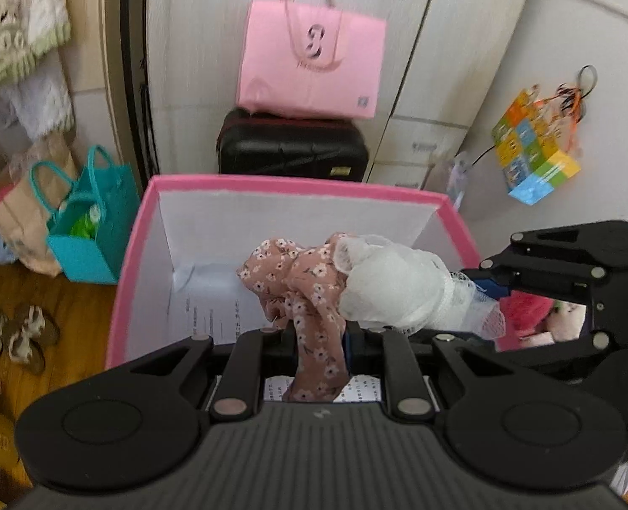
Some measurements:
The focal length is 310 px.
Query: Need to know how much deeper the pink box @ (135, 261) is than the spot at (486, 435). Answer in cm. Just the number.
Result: 9.2
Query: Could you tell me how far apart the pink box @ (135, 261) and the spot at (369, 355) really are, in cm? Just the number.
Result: 11.8
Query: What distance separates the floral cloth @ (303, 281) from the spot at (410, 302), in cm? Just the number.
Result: 4.3
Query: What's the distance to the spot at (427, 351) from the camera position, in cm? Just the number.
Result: 9.1
